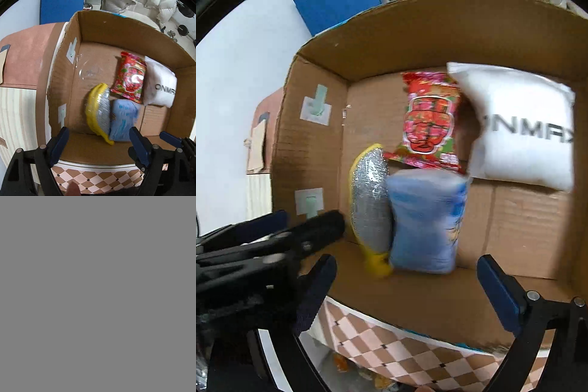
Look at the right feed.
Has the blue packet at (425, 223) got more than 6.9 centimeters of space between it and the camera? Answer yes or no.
Yes

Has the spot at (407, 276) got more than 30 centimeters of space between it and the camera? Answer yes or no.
No

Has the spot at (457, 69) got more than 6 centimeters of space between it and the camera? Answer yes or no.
Yes

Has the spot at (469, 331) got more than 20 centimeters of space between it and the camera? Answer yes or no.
No

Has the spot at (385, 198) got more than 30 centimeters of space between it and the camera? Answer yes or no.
No

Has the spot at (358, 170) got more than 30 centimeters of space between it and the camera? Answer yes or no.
No

